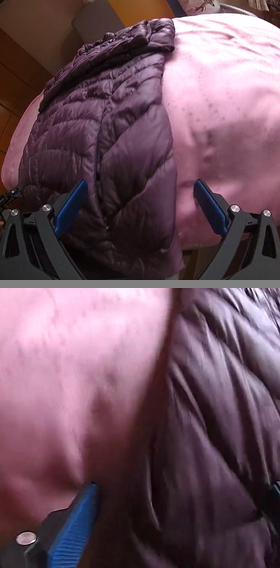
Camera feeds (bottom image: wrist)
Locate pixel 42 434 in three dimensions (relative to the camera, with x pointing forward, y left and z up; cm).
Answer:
(10.4, 4.1, -0.3)

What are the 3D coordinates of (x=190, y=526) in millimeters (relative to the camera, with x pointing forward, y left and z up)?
(101, -19, -40)

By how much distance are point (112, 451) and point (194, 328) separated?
0.085 m

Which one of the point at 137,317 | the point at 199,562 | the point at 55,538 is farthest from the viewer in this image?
the point at 137,317

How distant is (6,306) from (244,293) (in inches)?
6.79

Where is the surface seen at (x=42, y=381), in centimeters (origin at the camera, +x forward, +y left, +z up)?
(11.0, 4.4, 2.0)

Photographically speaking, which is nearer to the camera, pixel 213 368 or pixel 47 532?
pixel 47 532

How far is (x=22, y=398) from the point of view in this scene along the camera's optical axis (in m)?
0.105

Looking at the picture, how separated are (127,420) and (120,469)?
0.072ft

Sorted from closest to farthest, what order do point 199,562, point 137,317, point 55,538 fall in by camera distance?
point 55,538 < point 199,562 < point 137,317

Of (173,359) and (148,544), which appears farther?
(173,359)

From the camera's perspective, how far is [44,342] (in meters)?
0.118

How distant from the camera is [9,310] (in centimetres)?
12.5

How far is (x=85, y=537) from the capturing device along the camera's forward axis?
0.093 metres

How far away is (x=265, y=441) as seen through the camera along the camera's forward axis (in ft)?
0.379

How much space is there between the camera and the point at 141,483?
0.107 m

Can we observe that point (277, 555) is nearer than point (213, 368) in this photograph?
Yes

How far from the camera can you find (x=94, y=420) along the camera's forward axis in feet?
0.372

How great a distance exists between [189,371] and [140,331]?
39 millimetres

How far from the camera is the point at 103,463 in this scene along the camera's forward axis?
11.3 centimetres

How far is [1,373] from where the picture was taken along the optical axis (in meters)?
0.107

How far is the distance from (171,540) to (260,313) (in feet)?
0.549

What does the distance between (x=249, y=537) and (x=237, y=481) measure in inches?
1.02
